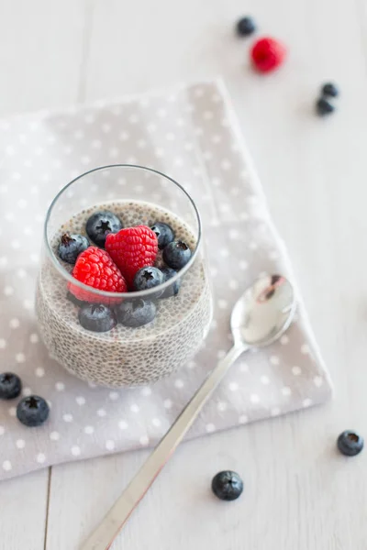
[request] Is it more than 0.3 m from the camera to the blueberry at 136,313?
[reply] Yes
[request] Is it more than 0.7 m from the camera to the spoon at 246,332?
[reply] No
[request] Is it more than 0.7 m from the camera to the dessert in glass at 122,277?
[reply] No
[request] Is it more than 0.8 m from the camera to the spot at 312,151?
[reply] No
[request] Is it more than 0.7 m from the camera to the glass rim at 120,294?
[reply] No
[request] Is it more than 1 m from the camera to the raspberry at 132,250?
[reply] No
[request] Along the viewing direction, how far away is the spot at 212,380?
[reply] About 0.499 m
